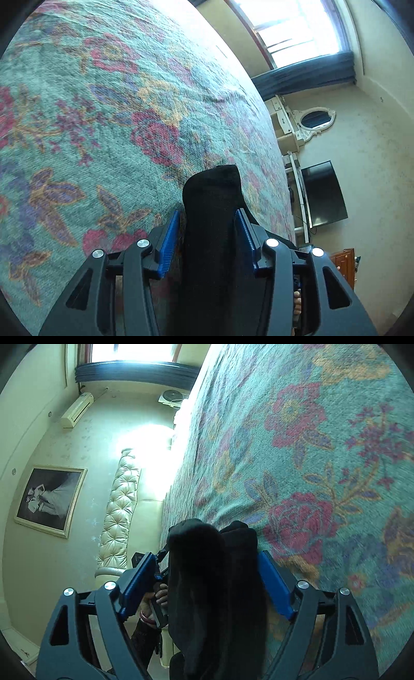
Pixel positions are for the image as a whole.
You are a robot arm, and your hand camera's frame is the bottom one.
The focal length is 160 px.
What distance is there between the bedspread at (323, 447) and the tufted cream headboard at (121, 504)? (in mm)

1471 millimetres

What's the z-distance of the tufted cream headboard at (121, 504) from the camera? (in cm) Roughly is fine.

128 centimetres

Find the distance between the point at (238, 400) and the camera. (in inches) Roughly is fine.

8 inches

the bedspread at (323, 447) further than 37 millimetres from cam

yes

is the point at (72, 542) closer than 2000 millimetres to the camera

yes

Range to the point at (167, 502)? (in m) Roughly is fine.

1.10 metres

